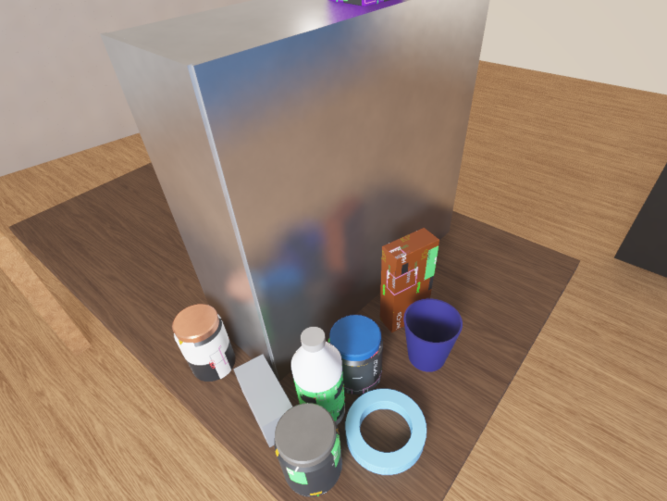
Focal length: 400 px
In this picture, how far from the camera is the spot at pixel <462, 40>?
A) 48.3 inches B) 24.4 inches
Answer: B
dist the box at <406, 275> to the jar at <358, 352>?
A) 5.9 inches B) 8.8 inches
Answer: A
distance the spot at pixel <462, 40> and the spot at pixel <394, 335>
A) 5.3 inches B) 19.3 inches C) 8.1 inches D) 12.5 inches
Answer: B
